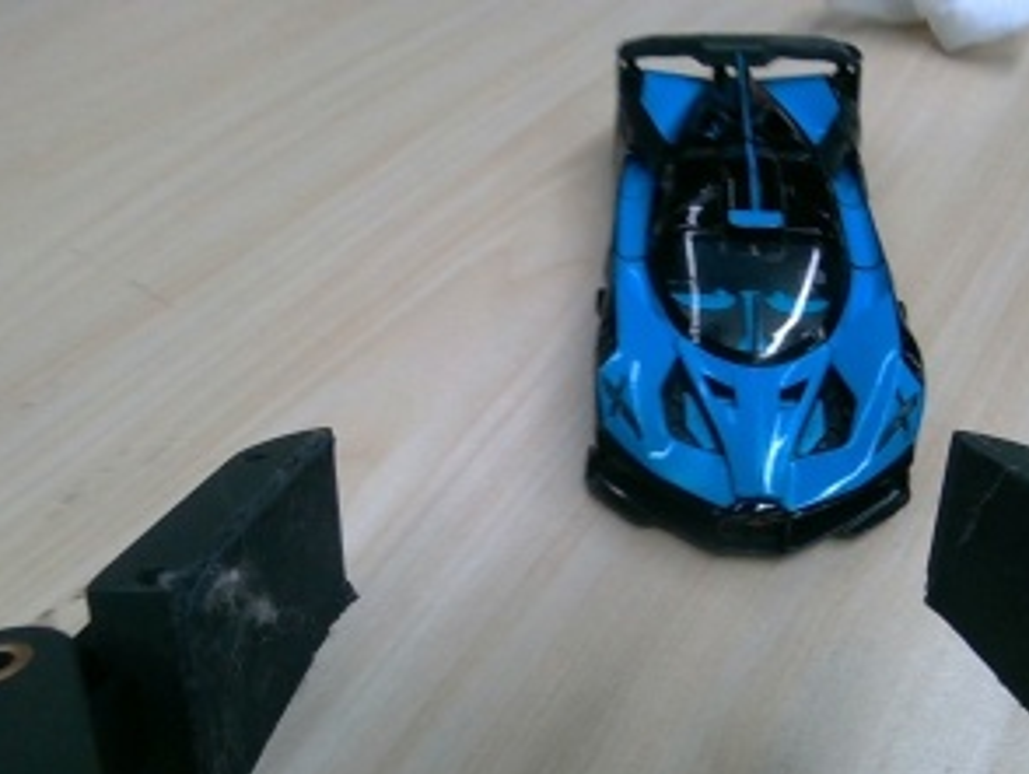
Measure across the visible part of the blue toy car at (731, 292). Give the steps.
True size: about 6.3 cm
Opposite edges: (607, 284), (897, 303)
Size in the image = sqrt((897 - 607)^2 + (303 - 284)^2) = 291 px
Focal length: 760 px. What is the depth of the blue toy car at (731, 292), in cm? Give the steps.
Depth = focal length * true size / size in the image = 760 * 6.3 / 291 = 16.5 cm
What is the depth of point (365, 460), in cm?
17.3
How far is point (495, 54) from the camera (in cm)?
28.3
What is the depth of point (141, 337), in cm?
19.8
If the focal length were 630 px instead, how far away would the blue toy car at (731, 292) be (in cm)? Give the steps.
Depth = focal length * true size / size in the image = 630 * 6.3 / 291 = 13.6 cm
